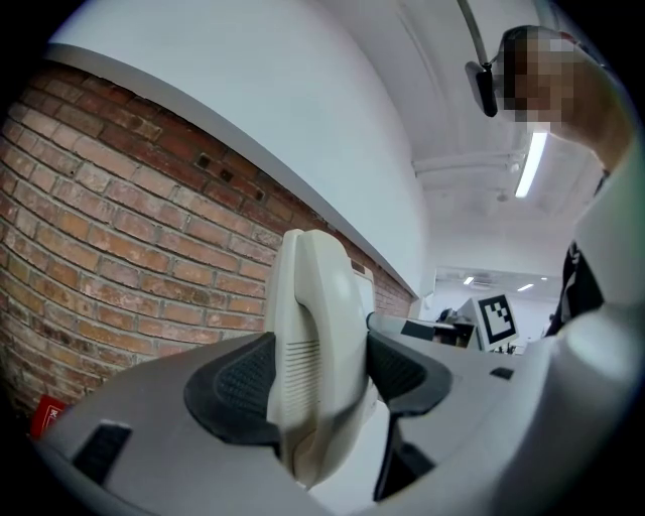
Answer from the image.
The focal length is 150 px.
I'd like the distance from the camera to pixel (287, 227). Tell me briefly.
Pixel (287, 227) sits about 558 mm away.

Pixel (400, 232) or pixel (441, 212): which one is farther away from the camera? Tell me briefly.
Pixel (441, 212), by depth.

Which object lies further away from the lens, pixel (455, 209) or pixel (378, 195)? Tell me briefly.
Pixel (455, 209) lies farther out.

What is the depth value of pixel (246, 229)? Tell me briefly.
I'd estimate 446 mm.

